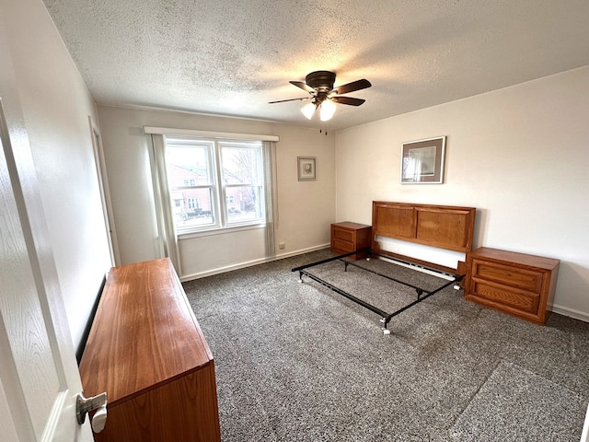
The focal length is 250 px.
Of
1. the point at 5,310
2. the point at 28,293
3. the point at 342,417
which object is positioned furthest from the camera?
the point at 342,417

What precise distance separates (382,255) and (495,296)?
5.28 feet

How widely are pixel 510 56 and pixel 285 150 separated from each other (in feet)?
9.60

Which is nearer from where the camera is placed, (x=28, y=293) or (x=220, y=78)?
(x=28, y=293)

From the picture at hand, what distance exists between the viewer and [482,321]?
2.40 meters

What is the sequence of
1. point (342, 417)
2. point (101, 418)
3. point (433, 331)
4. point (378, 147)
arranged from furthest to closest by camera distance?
point (378, 147) > point (433, 331) > point (342, 417) > point (101, 418)

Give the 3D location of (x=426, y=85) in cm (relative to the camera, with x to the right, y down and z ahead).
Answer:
(138, -141, 256)

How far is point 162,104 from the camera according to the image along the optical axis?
2.98 meters

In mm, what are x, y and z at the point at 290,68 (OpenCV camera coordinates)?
(-35, -1302, 2105)

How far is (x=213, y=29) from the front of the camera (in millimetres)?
1543

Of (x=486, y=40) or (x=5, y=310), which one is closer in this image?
(x=5, y=310)

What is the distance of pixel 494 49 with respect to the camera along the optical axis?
6.15 ft

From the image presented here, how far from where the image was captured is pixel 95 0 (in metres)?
1.27

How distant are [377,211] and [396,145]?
1.07 m

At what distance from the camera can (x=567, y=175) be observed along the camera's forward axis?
7.83ft

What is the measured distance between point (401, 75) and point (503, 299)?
2.48 metres

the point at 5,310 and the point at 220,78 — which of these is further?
the point at 220,78

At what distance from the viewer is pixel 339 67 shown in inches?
82.8

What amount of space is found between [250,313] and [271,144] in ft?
8.55

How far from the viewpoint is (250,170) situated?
405cm

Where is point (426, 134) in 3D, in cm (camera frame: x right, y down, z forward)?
(185, -120, 345)

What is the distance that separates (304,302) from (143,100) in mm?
2971

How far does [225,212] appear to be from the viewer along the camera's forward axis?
3793mm
